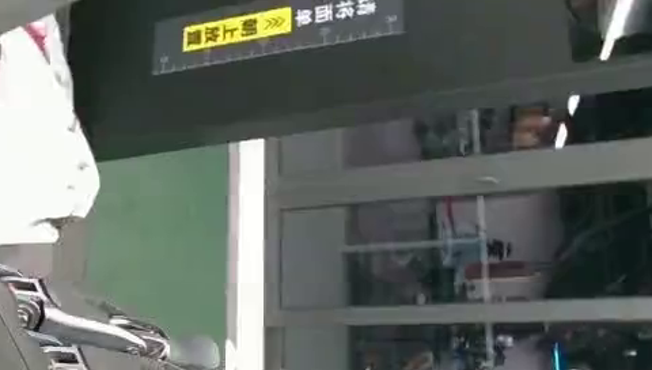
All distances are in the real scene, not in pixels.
Distance (the spot at column 114, row 70, the spot at column 146, row 55) ... 3.1 centimeters
the spot at column 340, row 56 depth (from camera) ... 44.7 centimeters
the spot at column 114, row 70 z-depth ... 49.7 centimeters
the spot at column 88, row 74 distance to camera ... 50.3 centimeters
